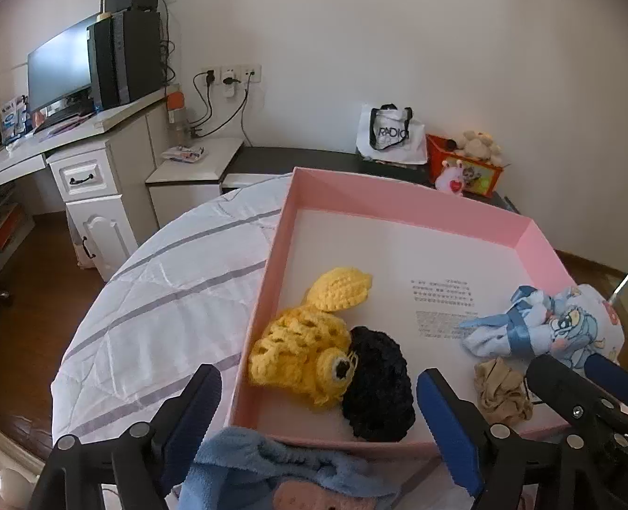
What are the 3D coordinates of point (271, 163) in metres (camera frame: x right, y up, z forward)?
(-0.163, 0.360, 1.086)

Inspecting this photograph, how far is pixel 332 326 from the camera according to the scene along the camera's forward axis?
0.159 metres

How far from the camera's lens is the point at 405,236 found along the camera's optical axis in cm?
28.7

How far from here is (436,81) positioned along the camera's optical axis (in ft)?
3.200

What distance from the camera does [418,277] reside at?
0.799ft

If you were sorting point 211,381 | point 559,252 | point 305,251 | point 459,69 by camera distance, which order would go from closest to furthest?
1. point 211,381
2. point 305,251
3. point 459,69
4. point 559,252

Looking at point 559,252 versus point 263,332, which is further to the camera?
point 559,252

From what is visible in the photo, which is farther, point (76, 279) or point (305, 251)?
point (76, 279)

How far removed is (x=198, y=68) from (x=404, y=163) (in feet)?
3.085

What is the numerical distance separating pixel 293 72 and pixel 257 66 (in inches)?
5.77

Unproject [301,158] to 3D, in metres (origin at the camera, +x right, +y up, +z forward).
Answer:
(-0.050, 0.396, 1.137)

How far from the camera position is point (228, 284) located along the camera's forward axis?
0.715 feet

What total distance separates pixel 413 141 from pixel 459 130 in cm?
29.0

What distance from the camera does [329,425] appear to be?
0.499 feet

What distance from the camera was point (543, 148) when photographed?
107.9 cm

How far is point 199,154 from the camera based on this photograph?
100.6 centimetres

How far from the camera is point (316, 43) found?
91.0 cm

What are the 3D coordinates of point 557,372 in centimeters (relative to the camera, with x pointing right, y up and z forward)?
(11.9, -5.2, 9.4)

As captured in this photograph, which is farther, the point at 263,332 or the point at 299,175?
the point at 299,175

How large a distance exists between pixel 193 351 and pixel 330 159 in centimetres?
109.1

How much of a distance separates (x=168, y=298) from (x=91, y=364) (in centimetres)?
8.2

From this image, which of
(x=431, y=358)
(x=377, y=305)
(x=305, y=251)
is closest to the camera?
(x=431, y=358)

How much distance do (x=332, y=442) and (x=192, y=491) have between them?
0.068 metres
